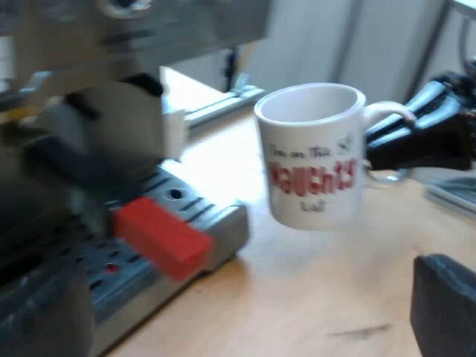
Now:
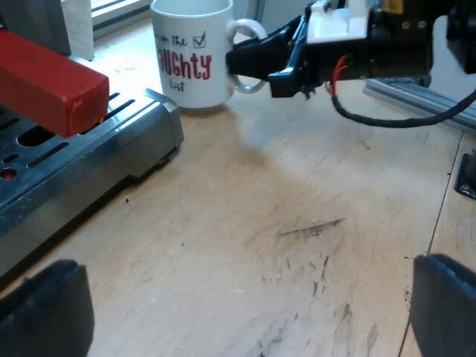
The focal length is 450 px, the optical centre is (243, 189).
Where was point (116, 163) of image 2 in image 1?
hidden
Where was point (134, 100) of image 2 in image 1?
[213, 205]
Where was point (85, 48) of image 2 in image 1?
[176, 149]
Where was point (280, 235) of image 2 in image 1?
[329, 335]
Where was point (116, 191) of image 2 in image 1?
[190, 281]
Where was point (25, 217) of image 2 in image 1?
[121, 306]
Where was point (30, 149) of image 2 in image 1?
[129, 246]
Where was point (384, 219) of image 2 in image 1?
hidden
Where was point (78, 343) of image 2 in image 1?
on the gripper
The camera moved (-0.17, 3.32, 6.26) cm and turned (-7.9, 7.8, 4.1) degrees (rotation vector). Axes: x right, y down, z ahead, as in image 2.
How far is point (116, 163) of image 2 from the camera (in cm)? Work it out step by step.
Same point in image 1: hidden, so can't triangulate
Depth ≈ 34.6 cm
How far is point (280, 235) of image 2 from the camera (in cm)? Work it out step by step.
Same point in image 1: (329, 335)
Lens distortion: small
With the camera's turn undone = (329, 335) rotated by (7.9, -7.8, -4.1) degrees = (272, 263)
Disparity in y = 263 − 235 = 28 px
Pixels from centre = 263 − 189 = 74 px
Depth = (focal length × move down − pixels from centre × move ahead) / disparity = (450 × 3.32 − 74 × 6.26) / 28 = (1494 − 463.24) / 28 = 1030.76 / 28 = 36.8 cm
